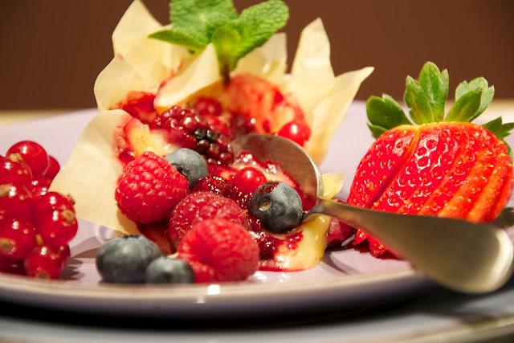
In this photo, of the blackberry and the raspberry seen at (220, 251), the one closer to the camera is the raspberry.
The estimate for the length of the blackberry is one inch.
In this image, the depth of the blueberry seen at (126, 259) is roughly ten inches.
